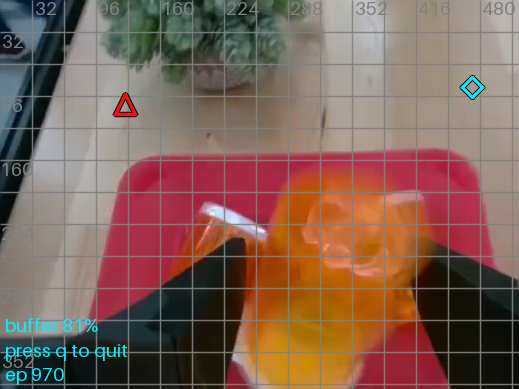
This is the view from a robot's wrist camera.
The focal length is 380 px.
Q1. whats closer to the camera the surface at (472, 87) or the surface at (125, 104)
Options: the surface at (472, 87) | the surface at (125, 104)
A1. the surface at (472, 87)

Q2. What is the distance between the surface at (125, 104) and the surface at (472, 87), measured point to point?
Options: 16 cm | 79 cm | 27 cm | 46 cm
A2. 27 cm

